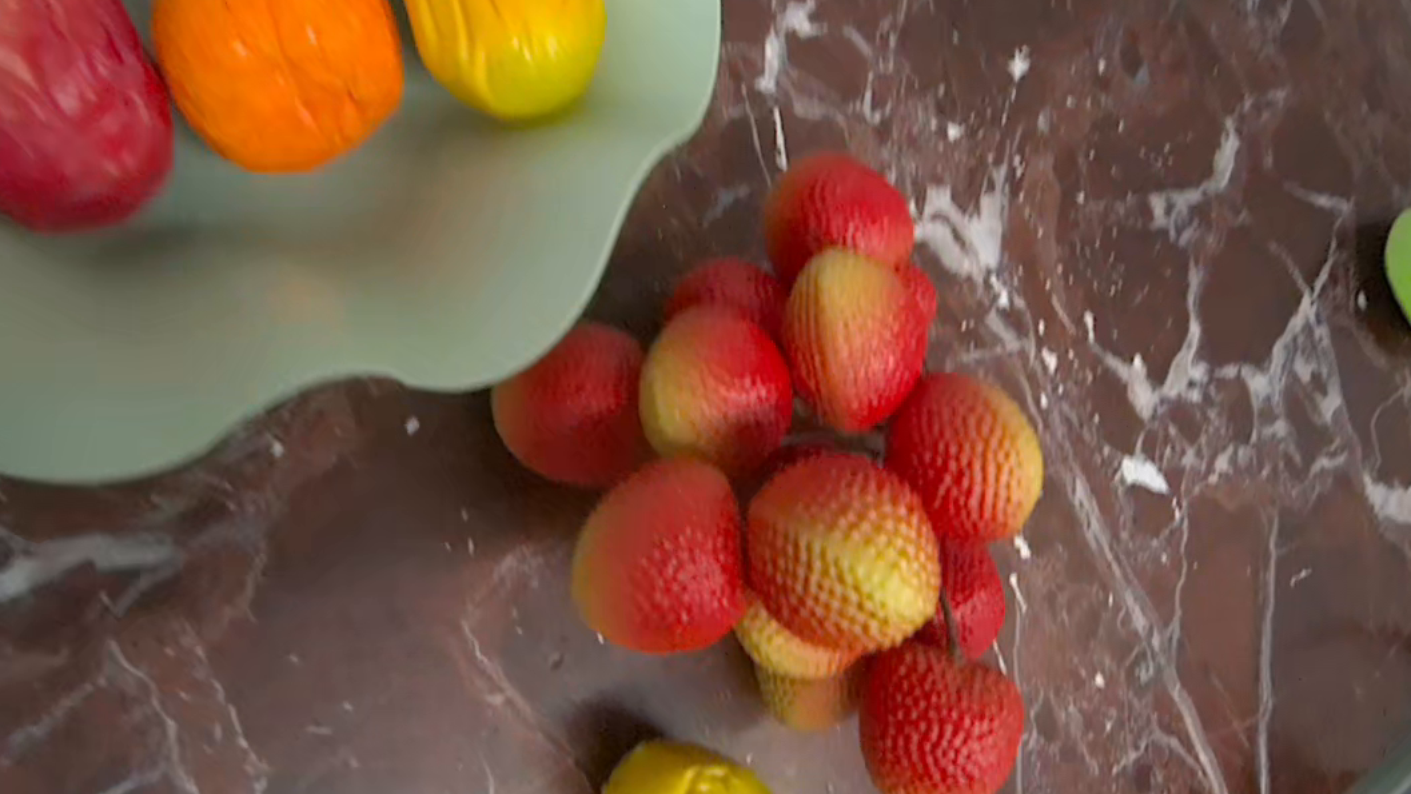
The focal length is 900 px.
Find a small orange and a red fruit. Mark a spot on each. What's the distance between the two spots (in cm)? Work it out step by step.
Small orange: at (272, 19), depth ≈ 17.9 cm
Red fruit: at (656, 558), depth ≈ 18.0 cm
Gap in the image plane ≈ 12.6 cm
Depth gap = 18.0 − 17.9 = 0.1 cm
Distance = √(gap in the image plane² + depth gap²) = √(12.6² + 0.1²) = 12.6 cm
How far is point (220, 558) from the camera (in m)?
0.200
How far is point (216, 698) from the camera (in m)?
0.196
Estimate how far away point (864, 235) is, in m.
0.232
